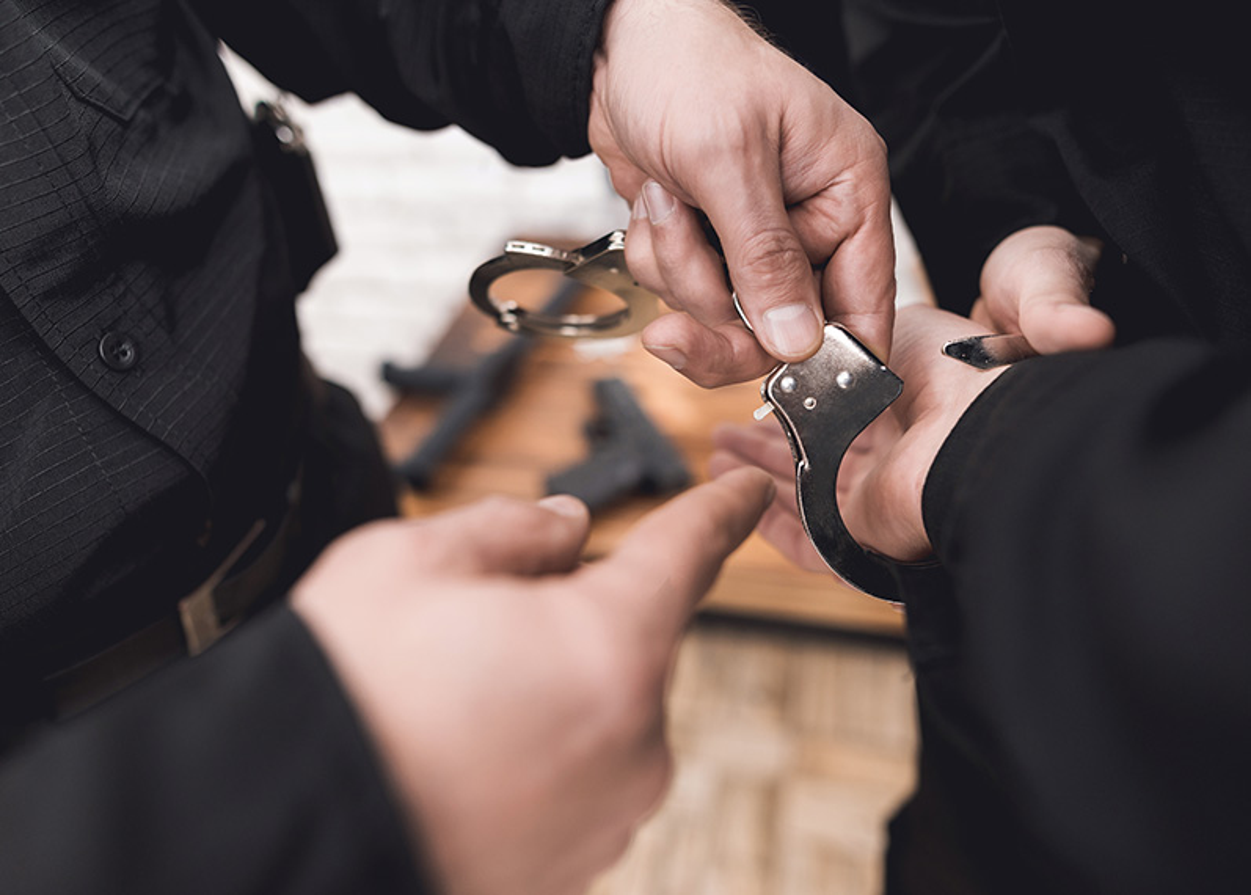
Estimate the camera's range to the wooden table. -> 30.2 inches.
